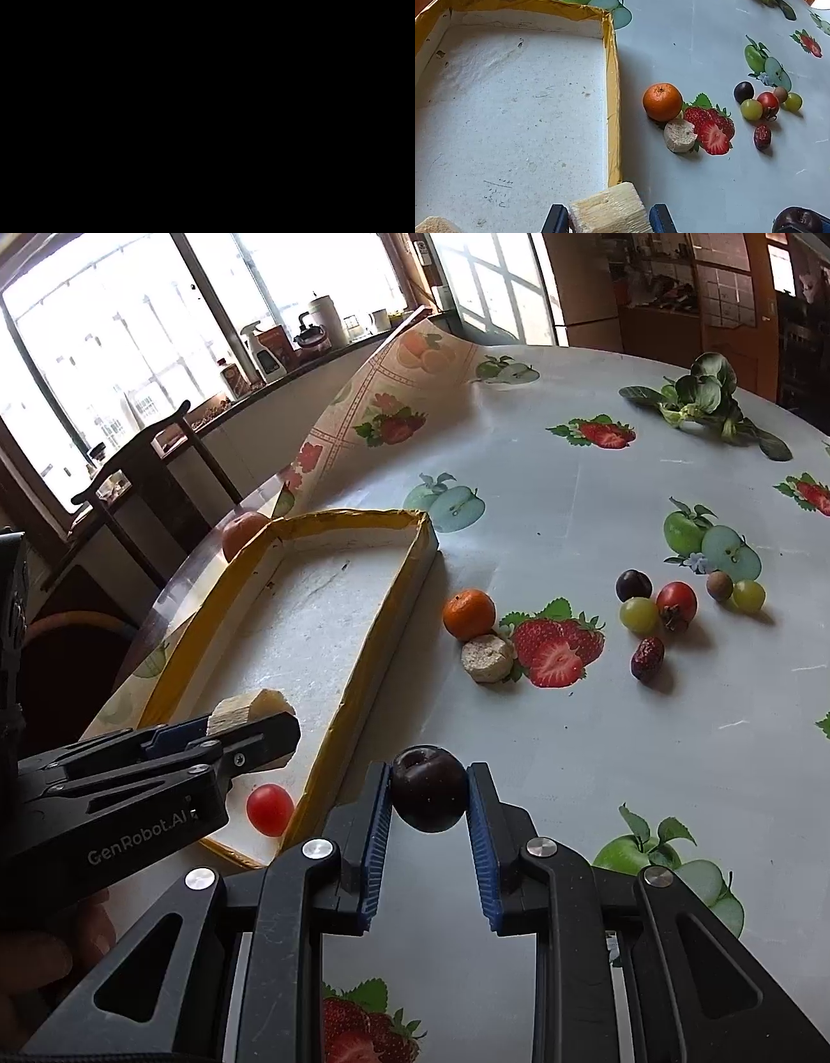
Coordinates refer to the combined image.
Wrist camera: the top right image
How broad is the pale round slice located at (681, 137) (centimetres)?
2.9 centimetres or so.
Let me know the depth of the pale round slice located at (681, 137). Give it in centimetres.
About 23.4 centimetres.
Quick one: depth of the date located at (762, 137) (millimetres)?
The date located at (762, 137) sits about 257 millimetres away.
